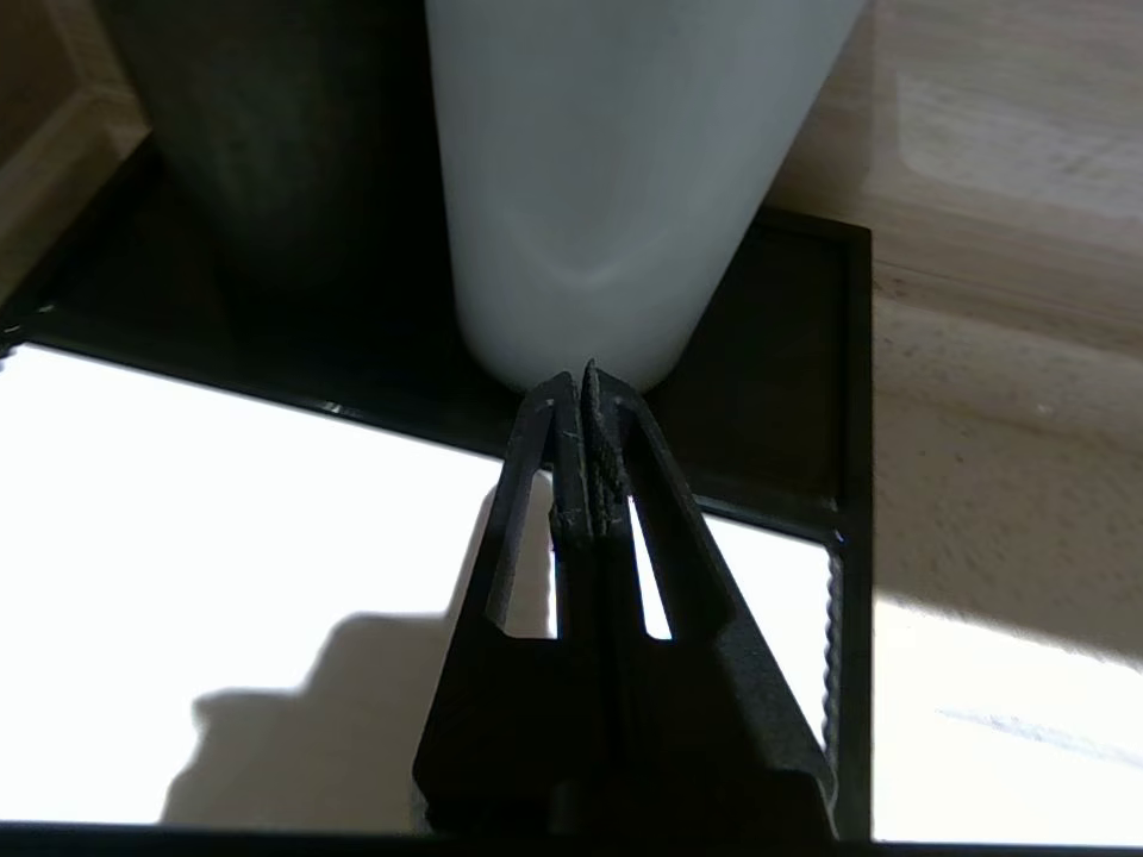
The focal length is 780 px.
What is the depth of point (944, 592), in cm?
23.8
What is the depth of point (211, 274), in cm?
20.0
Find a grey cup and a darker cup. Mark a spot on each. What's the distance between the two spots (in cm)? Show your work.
Grey cup: at (586, 181), depth ≈ 13.2 cm
Darker cup: at (266, 143), depth ≈ 15.1 cm
Difference in the image plane ≈ 6.2 cm
Depth difference = 15.1 - 13.2 = 1.9 cm
Distance = √(difference in the image plane² + depth difference²) = √(6.2² + 1.9²) = 6.5 cm
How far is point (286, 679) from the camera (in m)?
0.146
